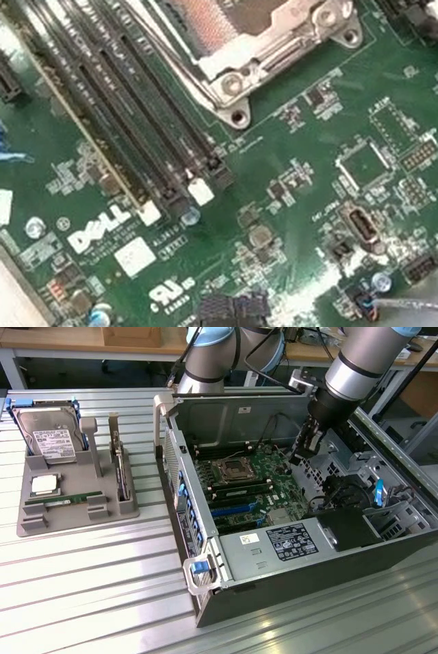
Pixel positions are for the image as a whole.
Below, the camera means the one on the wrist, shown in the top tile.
From the viewpoint of this photo, the spot at column 220, row 87 is 24.1 centimetres away.
The distance from the camera to the spot at column 361, row 35 is 24.6 centimetres.
Measured from the camera, the spot at column 421, row 305 is 24.9 centimetres away.
